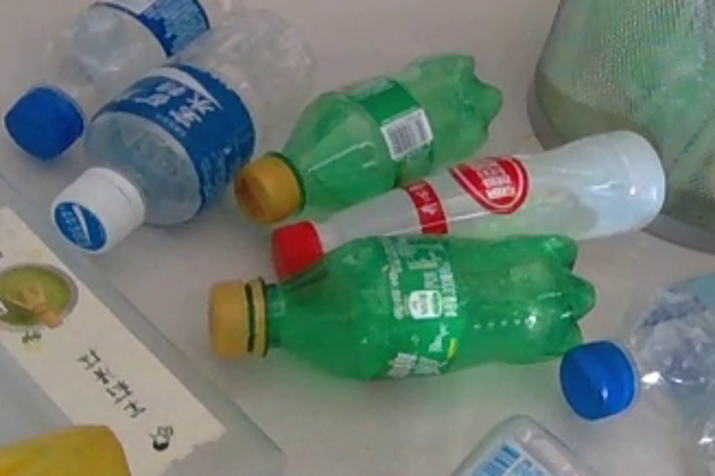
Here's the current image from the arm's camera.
If you trim the photo inward from its right edge, which gets cut off first, the red cap at x=298, y=250 or the white bottle at x=171, y=140? -> the red cap
With the photo rotated by two full turns, is the red cap at x=298, y=250 to the left or right of the white bottle at x=171, y=140? -> right
